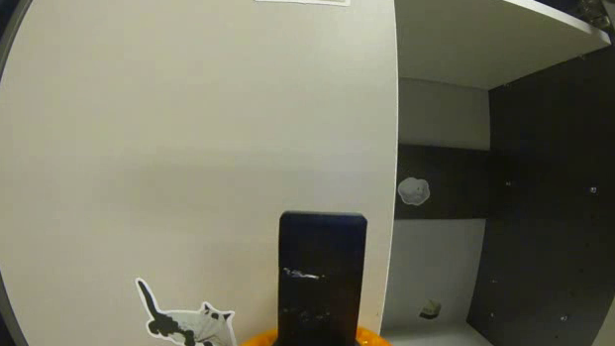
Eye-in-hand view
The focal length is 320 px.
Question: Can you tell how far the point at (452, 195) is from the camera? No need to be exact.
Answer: roughly 419 millimeters

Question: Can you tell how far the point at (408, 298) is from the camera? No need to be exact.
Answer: roughly 429 millimeters

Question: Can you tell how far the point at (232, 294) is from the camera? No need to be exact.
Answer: roughly 135 millimeters

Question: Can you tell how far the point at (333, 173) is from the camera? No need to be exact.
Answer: roughly 136 millimeters

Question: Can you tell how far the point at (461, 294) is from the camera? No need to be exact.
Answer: roughly 430 millimeters

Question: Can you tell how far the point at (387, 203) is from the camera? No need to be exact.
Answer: roughly 135 millimeters

